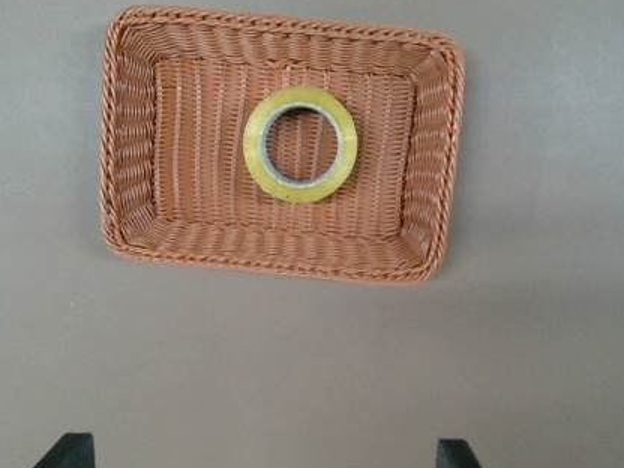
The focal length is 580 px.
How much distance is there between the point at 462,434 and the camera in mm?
673

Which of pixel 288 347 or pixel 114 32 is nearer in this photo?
pixel 114 32

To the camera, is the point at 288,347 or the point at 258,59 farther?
the point at 288,347

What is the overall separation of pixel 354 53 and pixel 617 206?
0.330 meters

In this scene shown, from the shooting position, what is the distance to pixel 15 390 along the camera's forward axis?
66.8cm

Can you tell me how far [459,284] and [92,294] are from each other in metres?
0.414

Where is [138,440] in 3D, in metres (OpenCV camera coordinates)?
(-0.205, 0.244, 0.676)

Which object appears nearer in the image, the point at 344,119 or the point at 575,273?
the point at 344,119

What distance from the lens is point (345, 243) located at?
629mm

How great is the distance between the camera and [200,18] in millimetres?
553

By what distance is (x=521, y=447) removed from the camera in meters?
0.675

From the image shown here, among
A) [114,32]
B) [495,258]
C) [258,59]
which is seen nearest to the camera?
[114,32]

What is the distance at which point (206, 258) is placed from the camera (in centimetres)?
58.5

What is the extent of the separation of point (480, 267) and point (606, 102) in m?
0.218

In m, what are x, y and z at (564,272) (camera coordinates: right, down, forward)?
(0.280, 0.043, 0.646)

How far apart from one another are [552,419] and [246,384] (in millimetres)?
357

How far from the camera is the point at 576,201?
63.5 cm

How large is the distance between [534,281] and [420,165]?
0.188m

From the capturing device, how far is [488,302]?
65.1cm

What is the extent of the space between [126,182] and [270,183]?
0.150 metres

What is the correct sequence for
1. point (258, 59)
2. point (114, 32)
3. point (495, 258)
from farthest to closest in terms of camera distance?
1. point (495, 258)
2. point (258, 59)
3. point (114, 32)

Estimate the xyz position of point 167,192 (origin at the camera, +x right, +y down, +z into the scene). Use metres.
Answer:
(-0.158, -0.045, 0.633)

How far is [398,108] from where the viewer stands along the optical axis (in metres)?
0.616
